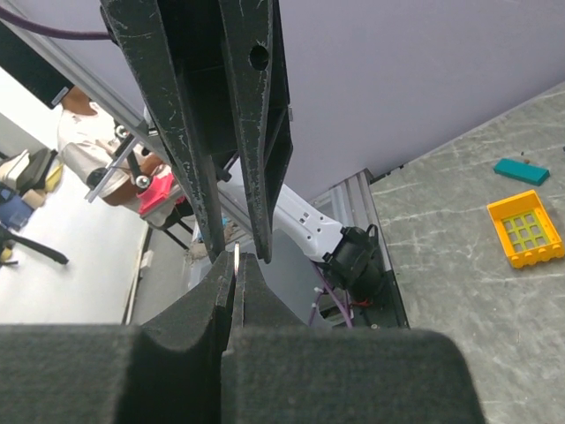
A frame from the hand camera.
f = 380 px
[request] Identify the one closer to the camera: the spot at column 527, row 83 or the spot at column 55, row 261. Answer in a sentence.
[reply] The nearer to the camera, of the spot at column 527, row 83 and the spot at column 55, row 261, is the spot at column 527, row 83.
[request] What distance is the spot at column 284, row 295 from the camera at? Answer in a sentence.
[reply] The camera depth at the spot at column 284, row 295 is 0.80 m.
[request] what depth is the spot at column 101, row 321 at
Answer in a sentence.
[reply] From the lens, the spot at column 101, row 321 is about 2.50 m away.
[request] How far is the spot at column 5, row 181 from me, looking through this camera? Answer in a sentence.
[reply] By my estimate, the spot at column 5, row 181 is 2.53 m from the camera.
